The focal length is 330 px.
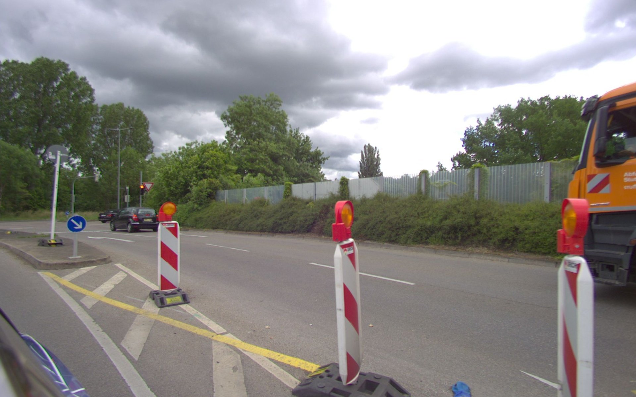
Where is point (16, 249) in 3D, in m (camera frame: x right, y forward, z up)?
(-8.08, 9.00, -1.39)

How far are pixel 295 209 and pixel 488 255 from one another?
9.49 meters

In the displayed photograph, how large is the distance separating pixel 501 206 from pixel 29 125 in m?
64.4

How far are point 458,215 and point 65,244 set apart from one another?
36.1ft

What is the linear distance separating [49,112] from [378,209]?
65397 millimetres

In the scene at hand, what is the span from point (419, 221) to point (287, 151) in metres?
24.2

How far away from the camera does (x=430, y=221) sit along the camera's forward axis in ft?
35.3

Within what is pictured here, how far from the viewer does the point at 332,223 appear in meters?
13.8

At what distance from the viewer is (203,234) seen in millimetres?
15634

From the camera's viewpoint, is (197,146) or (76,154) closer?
(197,146)

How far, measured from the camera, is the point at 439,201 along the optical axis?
421 inches

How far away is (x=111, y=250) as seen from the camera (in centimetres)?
880

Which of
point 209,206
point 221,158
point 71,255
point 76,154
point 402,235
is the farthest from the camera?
point 76,154

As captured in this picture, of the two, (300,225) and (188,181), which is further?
(188,181)

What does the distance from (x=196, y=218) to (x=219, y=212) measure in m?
2.22

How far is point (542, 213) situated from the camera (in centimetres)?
879

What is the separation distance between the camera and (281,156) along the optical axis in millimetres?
33395

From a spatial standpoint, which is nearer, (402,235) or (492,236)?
(492,236)

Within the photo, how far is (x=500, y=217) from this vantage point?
953cm

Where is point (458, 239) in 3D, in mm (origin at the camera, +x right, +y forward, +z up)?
(4460, 10106, -1252)

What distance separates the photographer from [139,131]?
71.8 m

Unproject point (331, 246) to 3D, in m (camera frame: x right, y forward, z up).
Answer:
(0.59, 10.63, -1.55)

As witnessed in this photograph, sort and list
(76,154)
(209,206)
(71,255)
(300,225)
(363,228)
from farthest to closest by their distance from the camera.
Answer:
(76,154), (209,206), (300,225), (363,228), (71,255)
